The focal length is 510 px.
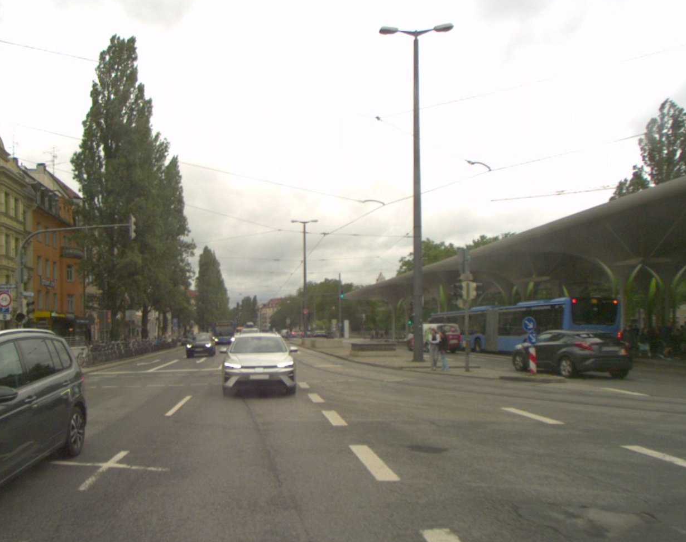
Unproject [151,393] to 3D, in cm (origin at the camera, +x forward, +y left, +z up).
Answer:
(1336, 549, -343)

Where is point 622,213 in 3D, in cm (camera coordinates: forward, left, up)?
(2315, -1064, 206)

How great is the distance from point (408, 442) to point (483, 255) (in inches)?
1084

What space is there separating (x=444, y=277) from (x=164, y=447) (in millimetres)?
43385

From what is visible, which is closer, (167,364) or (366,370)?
(366,370)

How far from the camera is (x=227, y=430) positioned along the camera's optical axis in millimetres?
8164

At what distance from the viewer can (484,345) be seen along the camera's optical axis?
3399cm

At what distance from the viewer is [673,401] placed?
528 inches

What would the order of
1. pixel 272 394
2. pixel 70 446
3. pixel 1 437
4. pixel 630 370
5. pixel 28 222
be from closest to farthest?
1. pixel 1 437
2. pixel 70 446
3. pixel 272 394
4. pixel 630 370
5. pixel 28 222

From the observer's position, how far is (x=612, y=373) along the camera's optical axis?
15557 mm

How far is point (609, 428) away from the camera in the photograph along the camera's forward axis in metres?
9.57

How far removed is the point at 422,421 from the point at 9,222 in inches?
1561

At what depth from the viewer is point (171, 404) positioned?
11.1m

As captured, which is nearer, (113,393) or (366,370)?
(113,393)

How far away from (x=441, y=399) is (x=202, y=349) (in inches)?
861

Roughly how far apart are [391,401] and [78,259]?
166ft

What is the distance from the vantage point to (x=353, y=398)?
12812 millimetres

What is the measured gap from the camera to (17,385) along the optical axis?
4.47 meters

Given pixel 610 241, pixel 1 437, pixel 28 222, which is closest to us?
pixel 1 437

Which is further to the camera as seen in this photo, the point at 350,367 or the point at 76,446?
the point at 350,367

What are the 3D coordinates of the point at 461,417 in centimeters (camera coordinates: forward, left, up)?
(1029, -220, -290)

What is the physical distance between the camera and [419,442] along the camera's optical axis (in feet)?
25.7

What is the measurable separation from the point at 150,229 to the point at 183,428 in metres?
42.5
